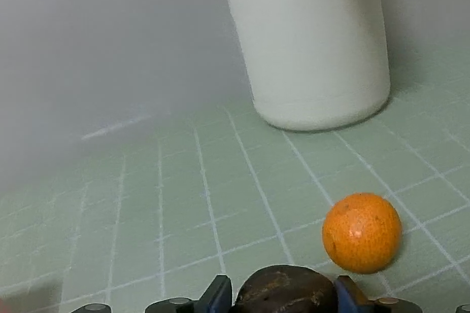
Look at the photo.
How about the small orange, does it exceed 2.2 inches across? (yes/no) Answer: no
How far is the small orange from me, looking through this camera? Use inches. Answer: 6.5 inches
